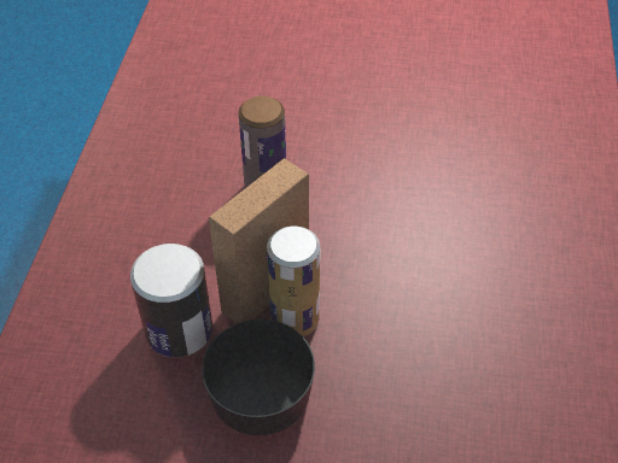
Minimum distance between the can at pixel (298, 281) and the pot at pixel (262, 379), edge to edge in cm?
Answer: 1.1
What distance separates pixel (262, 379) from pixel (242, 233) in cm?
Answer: 17.0
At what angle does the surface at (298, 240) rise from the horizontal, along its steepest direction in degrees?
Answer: 0
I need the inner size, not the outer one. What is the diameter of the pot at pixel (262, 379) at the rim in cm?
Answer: 11.0
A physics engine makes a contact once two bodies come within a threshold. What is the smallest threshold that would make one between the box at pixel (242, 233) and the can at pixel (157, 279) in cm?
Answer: 1.4
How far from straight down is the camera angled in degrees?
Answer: 40
